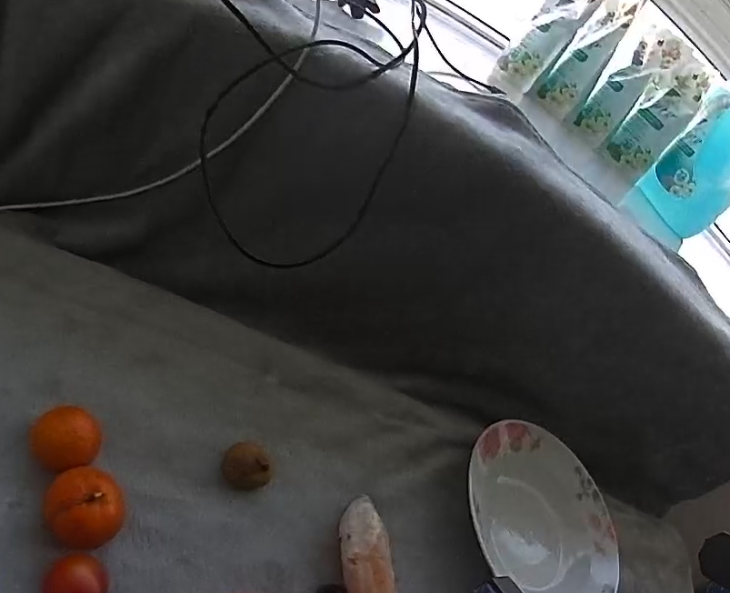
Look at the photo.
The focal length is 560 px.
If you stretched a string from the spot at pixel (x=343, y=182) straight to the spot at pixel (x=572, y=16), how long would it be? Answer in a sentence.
The spot at pixel (x=343, y=182) and the spot at pixel (x=572, y=16) sit about 50.6 cm from each other.
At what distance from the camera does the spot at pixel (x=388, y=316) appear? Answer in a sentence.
Relative to the camera, the spot at pixel (x=388, y=316) sits at a depth of 43.2 cm.
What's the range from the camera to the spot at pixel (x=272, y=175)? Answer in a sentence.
In camera coordinates, the spot at pixel (x=272, y=175) has a depth of 36.4 cm.
